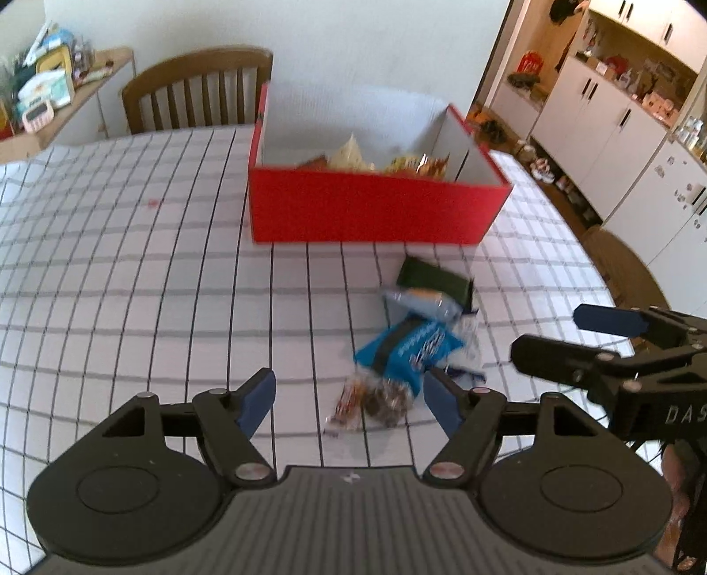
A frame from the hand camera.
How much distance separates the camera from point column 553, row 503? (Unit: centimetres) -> approximately 4.3 centimetres
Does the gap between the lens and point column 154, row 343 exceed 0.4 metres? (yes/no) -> no
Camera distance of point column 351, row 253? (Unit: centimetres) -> approximately 37.0 centimetres
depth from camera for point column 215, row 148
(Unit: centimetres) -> approximately 44.5 centimetres
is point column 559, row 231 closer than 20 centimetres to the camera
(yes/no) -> no
